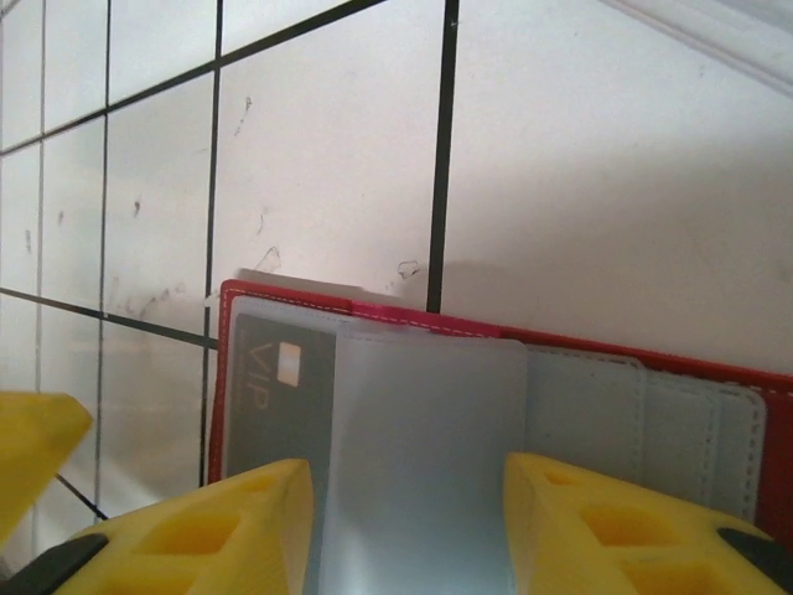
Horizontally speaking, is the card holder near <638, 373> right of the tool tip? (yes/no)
yes
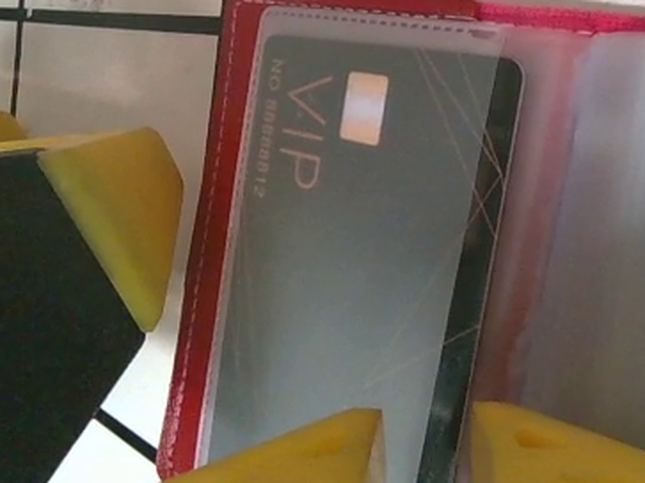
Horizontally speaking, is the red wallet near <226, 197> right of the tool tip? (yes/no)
no
